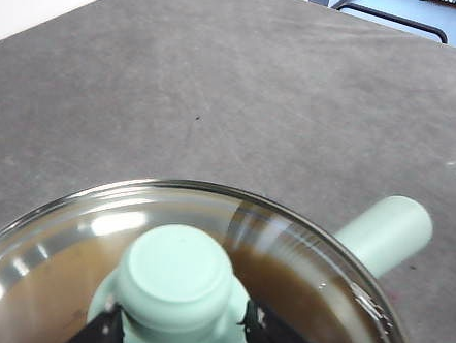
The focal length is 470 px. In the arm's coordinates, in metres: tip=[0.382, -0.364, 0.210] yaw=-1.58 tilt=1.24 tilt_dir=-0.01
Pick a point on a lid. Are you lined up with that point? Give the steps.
Lid: at (24, 287)
Where the gripper would land if lowered straight down: (190, 317)
Offset right in the picture: about -0.061 m
Offset up in the picture: about 0.040 m
Picture right, in the arm's axes = (cos(yaw), sin(yaw)) = (cos(-1.58), sin(-1.58)) = (-0.009, -1.000)
Picture up, in the arm's axes = (-sin(yaw), cos(yaw)) = (1.000, -0.009)
Move = offset right * picture right + offset up * picture up = -0.061 * (-0.009, -1.000) + 0.040 * (1.000, -0.009) = (0.041, 0.061) m
Target = tip + move = (0.382, -0.364) + (0.041, 0.061) = (0.423, -0.303) m
Length of the move = sqrt(0.041^2 + 0.061^2) = 0.073 m
Lined up (within 0.02 m)? 0.073 >= 0.02, so no
